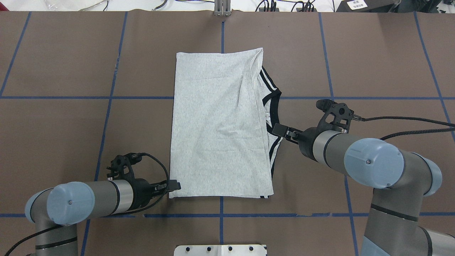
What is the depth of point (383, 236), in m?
0.43
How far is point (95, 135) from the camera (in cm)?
84.4
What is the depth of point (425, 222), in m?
0.76
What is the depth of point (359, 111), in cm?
88.7
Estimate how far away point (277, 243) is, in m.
0.73
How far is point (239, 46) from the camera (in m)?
0.98
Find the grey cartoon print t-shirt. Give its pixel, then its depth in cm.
(223, 145), 82.7 cm
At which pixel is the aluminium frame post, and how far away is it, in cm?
(221, 8), 99.2 cm
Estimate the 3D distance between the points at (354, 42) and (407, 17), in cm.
28.1
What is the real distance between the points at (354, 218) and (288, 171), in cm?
23.9
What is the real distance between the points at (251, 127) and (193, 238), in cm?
39.3
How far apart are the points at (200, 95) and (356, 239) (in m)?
0.68
